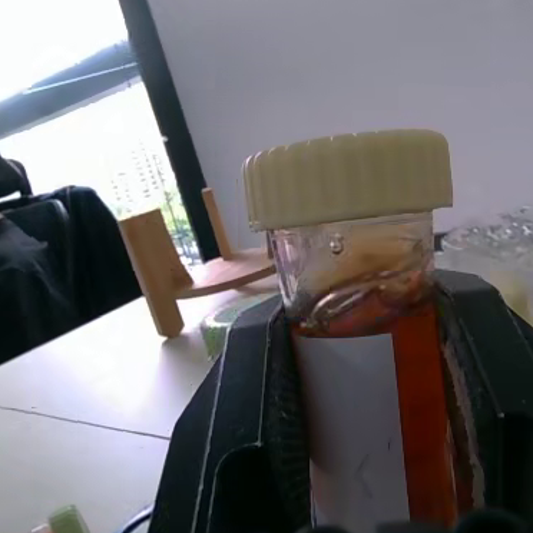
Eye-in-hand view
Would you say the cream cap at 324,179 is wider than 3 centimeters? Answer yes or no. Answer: no
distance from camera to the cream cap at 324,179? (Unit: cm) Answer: around 7.8 centimeters
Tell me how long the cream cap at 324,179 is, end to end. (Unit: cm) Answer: around 3.0 centimeters
